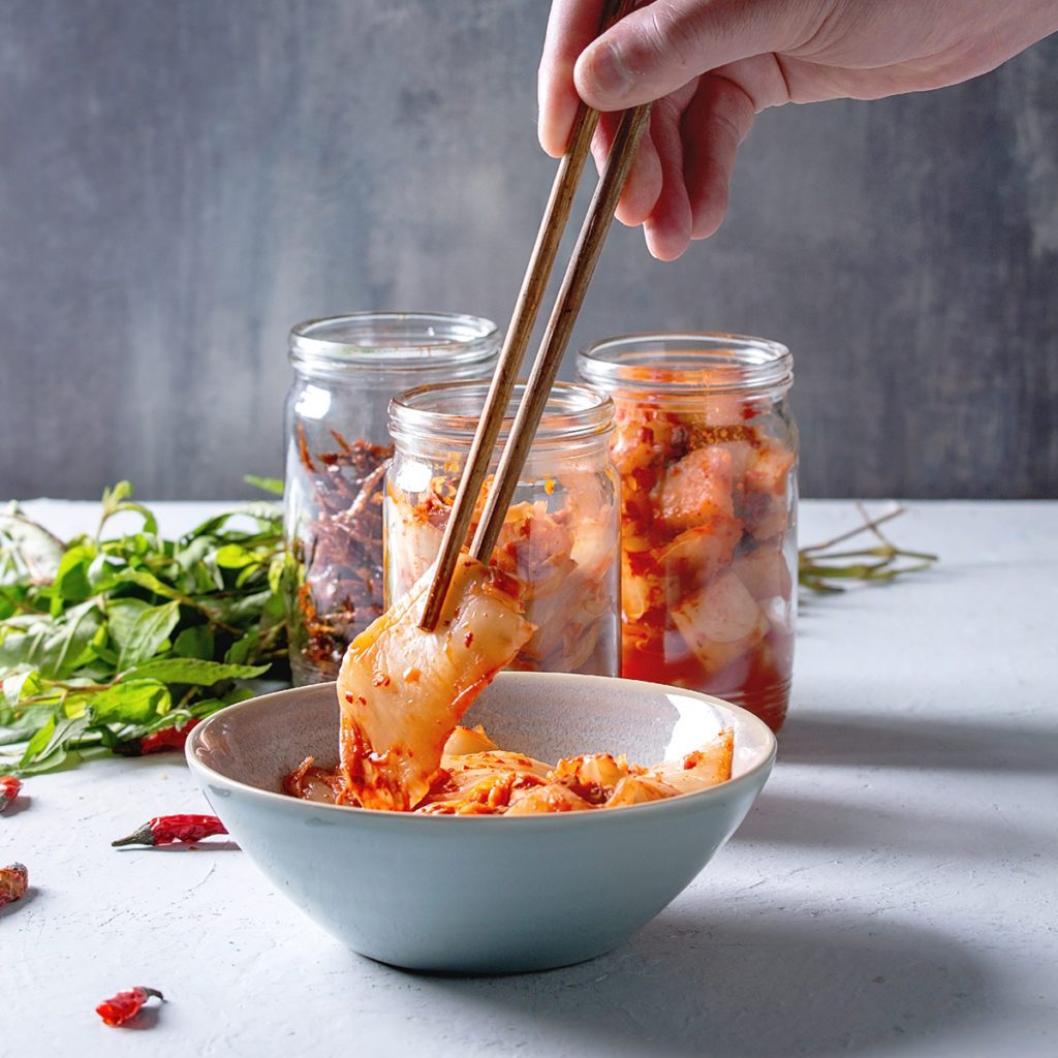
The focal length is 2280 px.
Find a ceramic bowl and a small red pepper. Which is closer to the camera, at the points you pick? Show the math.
Ceramic bowl: at (484, 854), depth ≈ 58.3 cm
Small red pepper: at (174, 831), depth ≈ 71.9 cm
Depths: 58.3 < 71.9
Answer: ceramic bowl
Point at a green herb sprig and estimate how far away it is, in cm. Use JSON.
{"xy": [861, 561], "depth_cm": 107.5}
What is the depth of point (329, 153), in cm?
138.9
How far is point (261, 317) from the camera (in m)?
1.427
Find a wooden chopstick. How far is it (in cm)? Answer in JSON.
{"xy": [559, 328], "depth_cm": 66.0}
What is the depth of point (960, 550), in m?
1.086
